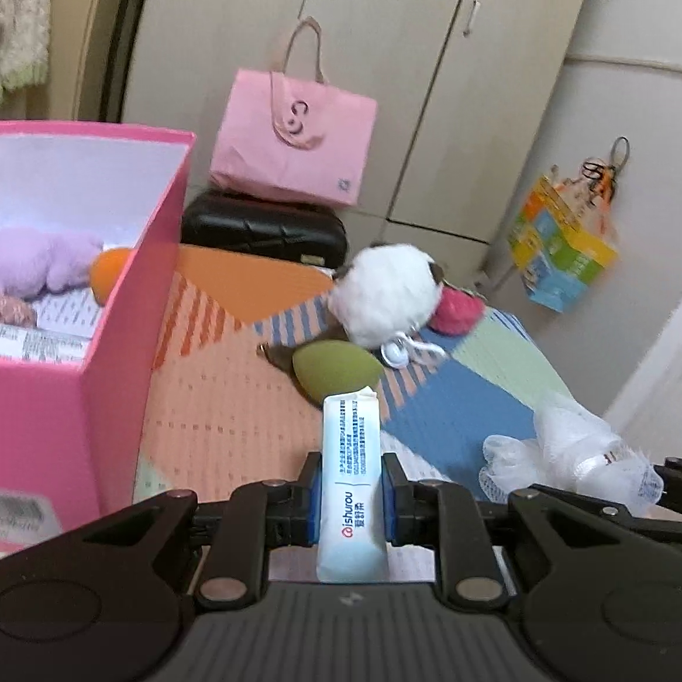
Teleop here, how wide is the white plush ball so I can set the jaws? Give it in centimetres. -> 7.7
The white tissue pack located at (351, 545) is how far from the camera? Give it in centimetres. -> 11.6
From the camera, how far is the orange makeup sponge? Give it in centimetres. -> 25.5
